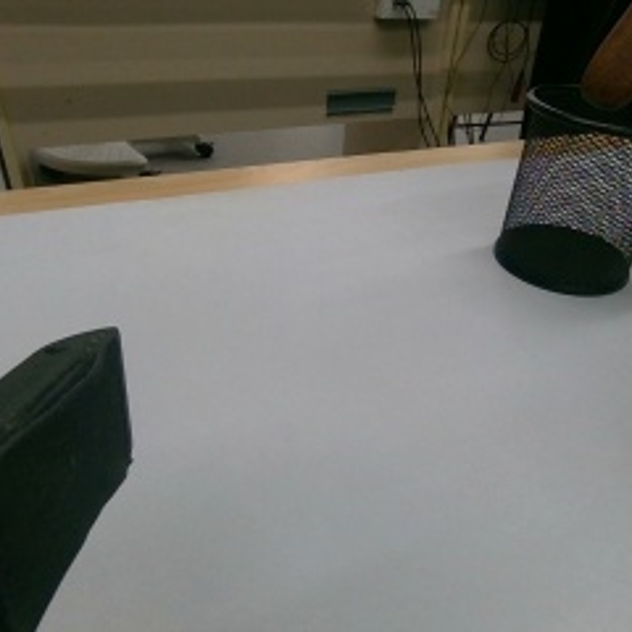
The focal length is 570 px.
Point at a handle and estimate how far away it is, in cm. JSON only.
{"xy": [622, 61], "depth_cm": 31.4}
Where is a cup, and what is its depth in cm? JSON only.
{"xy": [599, 154], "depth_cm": 28.8}
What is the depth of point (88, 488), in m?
0.078
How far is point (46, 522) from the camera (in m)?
0.068
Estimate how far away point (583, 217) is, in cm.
30.8
